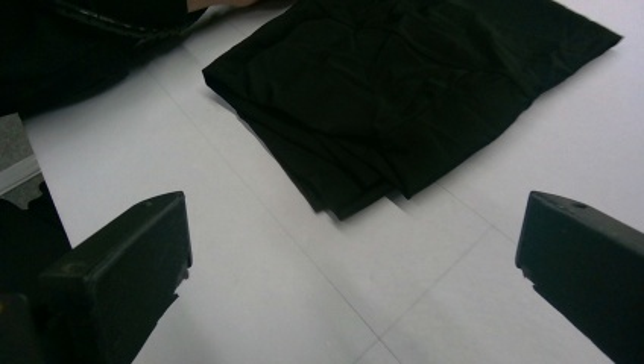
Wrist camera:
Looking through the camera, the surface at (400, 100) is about 0.232 m away.
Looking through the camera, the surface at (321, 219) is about 0.203 m away.
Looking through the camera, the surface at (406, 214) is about 0.200 m away.
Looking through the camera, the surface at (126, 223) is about 0.071 m away.
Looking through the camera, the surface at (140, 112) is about 0.267 m away.
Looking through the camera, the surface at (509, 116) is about 0.213 m away.
